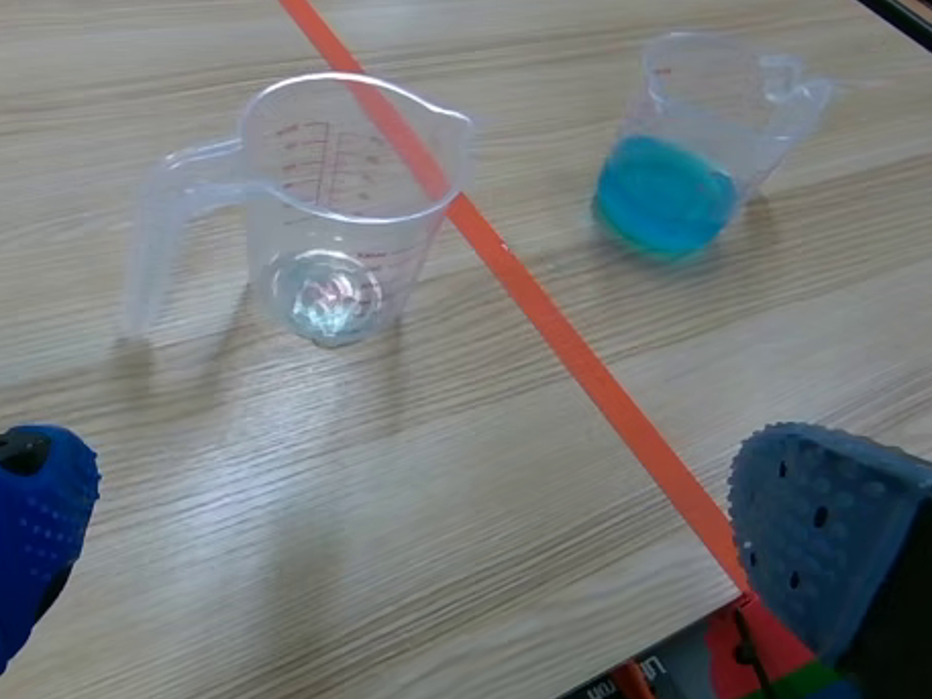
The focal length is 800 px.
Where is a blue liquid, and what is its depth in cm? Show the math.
Position in the image: (663, 198)
Edge pixels: (603, 166), (721, 231)
Size in the image = √((721 - 603)² + (231 - 166)²) = 135 px
Physical size ≈ 7.4 cm
Depth = focal length × physical size / size in the image = 800 × 7.4 / 135 = 43.9 cm
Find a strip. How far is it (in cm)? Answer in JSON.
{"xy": [641, 437], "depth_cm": 37.3}
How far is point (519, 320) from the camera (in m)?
0.40
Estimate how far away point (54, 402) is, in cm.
32.9
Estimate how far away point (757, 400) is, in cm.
40.0
